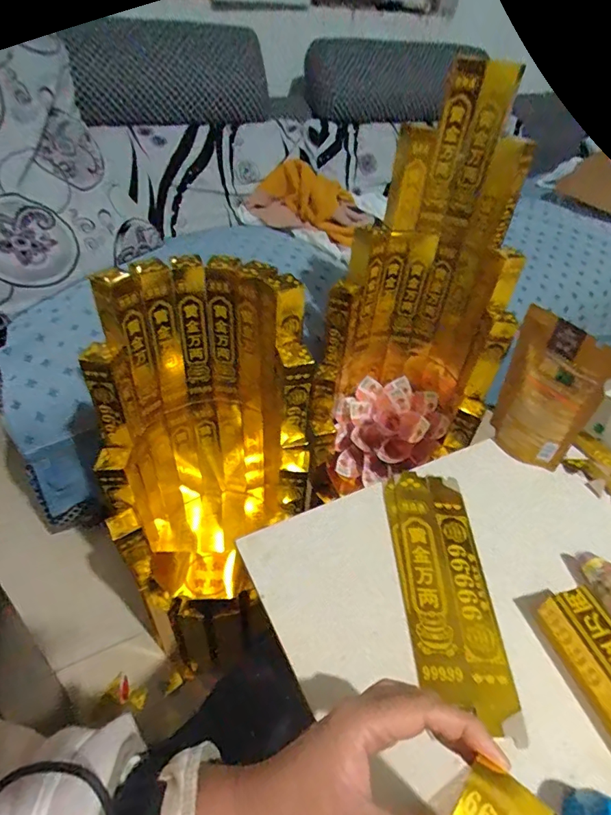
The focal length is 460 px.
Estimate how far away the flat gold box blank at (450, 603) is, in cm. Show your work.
Endpoints: (418, 475), (490, 732)
True size ≈ 27.8 cm
Size in pixels = √((490 − 418)² + (732 − 475)²) = 267 px
Depth = focal length × true size / size in pixels = 460 × 27.8 / 267 = 47.9 cm
